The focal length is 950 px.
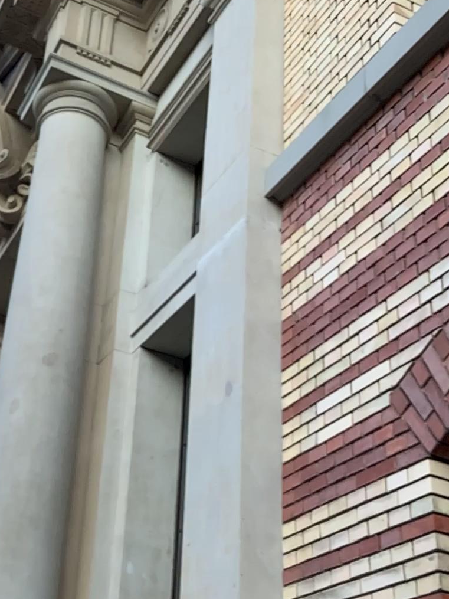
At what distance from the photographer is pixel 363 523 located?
384cm

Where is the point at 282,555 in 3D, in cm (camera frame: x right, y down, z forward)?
(27, 115, 424)

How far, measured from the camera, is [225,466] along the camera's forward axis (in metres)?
4.61

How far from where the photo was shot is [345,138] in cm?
494

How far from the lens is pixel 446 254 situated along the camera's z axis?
3.87 m

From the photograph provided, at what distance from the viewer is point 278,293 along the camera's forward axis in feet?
16.6

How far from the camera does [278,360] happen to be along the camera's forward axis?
4843 millimetres

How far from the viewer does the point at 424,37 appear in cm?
436

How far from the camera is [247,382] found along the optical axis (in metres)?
4.82

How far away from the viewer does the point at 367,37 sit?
5.06 m
